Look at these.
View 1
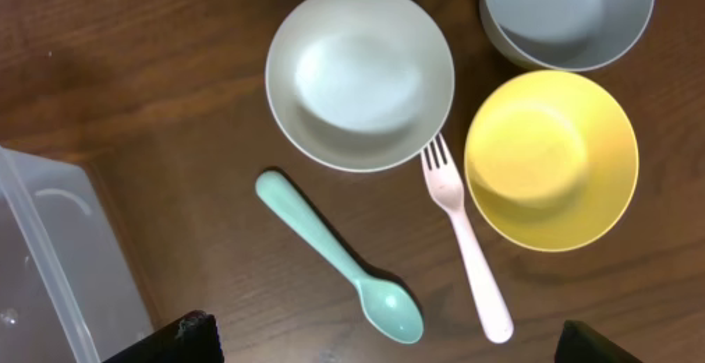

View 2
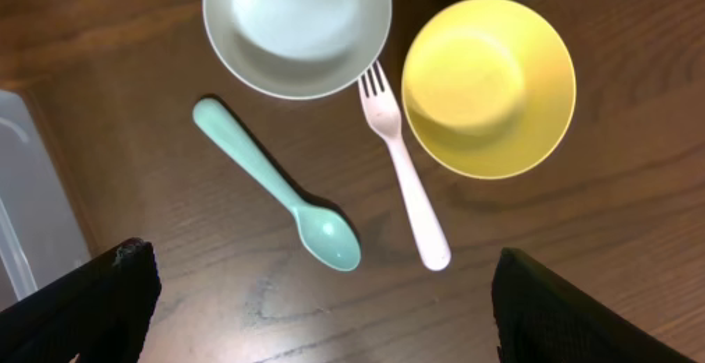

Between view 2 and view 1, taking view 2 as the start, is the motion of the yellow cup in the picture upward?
No
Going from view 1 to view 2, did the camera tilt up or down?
Down
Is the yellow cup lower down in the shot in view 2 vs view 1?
No
